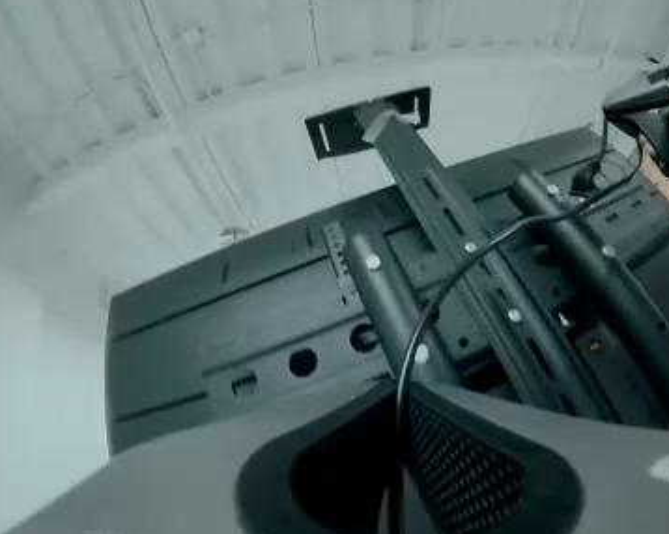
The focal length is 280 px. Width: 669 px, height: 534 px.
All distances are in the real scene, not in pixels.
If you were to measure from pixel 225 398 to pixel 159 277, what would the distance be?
0.366 m

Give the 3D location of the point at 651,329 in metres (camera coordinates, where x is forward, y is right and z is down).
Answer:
(0.155, 0.280, 0.066)

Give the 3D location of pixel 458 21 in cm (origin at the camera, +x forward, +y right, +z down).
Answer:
(119.7, 66.6, -145.8)

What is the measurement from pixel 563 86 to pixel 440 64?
1491 mm

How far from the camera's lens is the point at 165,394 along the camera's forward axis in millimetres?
393

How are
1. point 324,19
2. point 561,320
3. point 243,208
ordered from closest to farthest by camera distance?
point 561,320 < point 324,19 < point 243,208

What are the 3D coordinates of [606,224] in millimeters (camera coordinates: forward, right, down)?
(261, 353, -50)

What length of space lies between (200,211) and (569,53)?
3.031 meters

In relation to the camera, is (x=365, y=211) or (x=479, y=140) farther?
(x=479, y=140)

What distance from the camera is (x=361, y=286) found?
26.2 cm

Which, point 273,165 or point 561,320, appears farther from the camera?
point 273,165

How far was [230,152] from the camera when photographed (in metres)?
1.637

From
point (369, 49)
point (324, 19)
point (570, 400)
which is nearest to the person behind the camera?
point (570, 400)

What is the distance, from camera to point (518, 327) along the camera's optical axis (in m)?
0.236

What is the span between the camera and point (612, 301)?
0.189m

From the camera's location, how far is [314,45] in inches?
48.73

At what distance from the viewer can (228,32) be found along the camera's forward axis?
3.567 ft

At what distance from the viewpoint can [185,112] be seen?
4.316 feet

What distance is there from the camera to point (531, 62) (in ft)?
4.428

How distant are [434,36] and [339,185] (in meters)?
1.231

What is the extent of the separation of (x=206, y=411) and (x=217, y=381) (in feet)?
0.380

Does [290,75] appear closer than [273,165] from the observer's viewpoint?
Yes

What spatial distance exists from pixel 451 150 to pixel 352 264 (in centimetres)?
226.9
